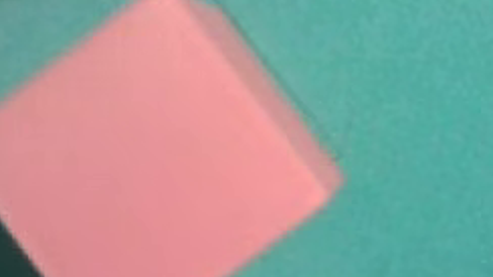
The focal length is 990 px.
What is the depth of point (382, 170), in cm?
13.7
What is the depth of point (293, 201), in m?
0.11
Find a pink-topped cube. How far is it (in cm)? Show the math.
Position in the image: (152, 158)
Edges: (65, 56), (229, 274)
Apparent size = sqrt((229 - 65)**2 + (274 - 56)**2) = 273 px
True size ~ 2.9 cm
Depth = focal length * true size / apparent size = 990 * 2.9 / 273 = 10.5 cm
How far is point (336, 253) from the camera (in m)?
0.14
